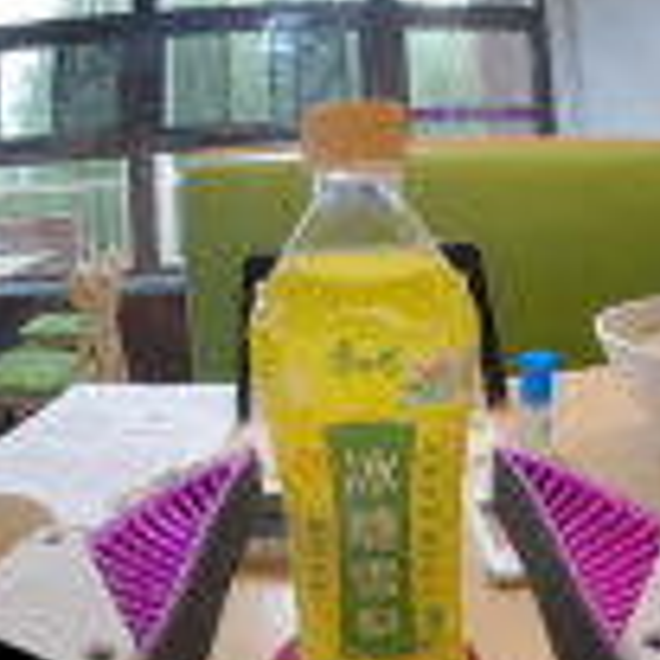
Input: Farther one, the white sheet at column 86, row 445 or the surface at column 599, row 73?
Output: The surface at column 599, row 73
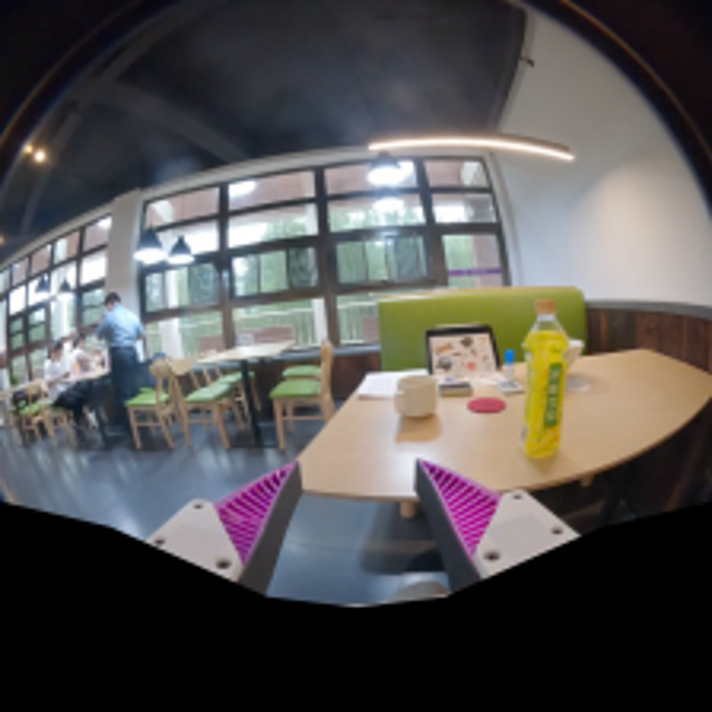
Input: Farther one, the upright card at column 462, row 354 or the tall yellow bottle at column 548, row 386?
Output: The upright card
